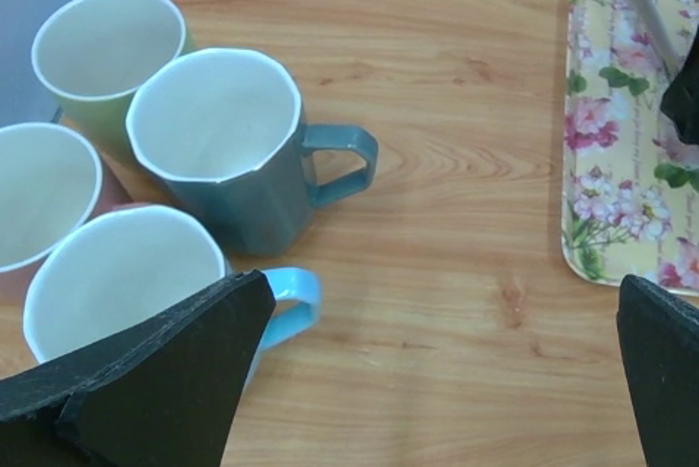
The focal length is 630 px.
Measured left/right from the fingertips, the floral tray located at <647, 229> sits 13.2 cm right.
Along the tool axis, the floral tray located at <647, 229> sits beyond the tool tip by 16.6 cm.
